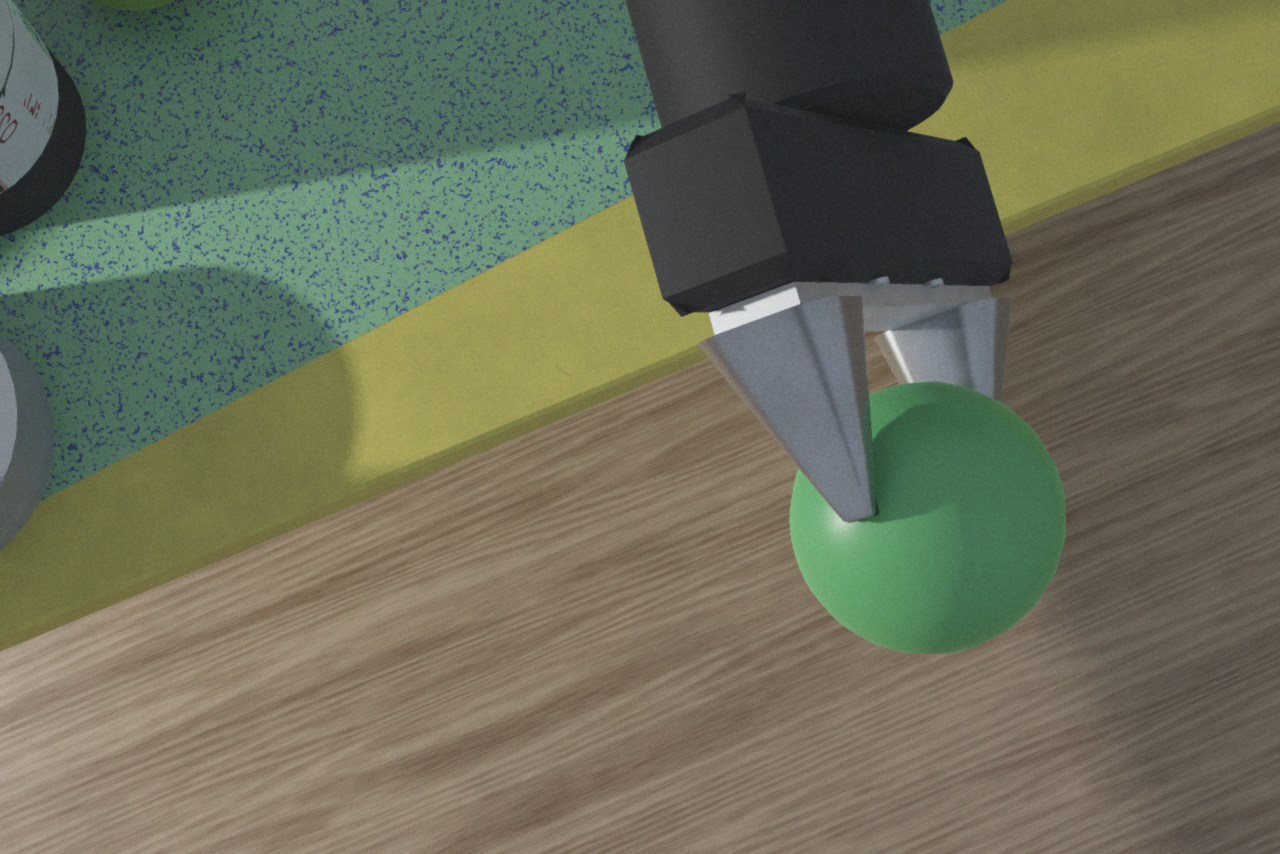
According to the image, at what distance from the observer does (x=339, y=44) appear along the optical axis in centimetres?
76.8

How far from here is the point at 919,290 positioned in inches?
18.49

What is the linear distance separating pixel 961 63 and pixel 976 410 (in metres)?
0.364

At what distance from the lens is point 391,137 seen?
0.761 m

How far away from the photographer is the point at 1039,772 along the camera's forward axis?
4.490 feet

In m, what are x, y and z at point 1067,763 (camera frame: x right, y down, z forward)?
(0.311, 0.245, 1.370)

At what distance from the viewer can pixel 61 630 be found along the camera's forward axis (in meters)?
1.372

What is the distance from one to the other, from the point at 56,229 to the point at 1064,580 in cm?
86.4

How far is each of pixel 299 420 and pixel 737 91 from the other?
34.7 cm

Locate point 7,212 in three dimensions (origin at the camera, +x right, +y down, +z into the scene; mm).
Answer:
(-246, -83, 731)

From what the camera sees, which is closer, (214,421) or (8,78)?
(8,78)

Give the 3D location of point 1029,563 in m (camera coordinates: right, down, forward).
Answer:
(0.090, 0.032, 0.437)

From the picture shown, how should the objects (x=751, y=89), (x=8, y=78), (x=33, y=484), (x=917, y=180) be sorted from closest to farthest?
(x=751, y=89), (x=917, y=180), (x=8, y=78), (x=33, y=484)

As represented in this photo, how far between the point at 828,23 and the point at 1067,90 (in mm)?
361

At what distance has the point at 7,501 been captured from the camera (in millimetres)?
701

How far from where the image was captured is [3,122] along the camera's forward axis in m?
0.674

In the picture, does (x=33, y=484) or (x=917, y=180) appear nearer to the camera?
(x=917, y=180)

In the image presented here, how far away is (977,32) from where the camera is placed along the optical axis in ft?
2.540

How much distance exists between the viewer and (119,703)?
1364 mm

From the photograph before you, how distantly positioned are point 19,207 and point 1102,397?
0.905m

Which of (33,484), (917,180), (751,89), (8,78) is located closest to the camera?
(751,89)

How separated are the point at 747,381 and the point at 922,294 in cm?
7.2
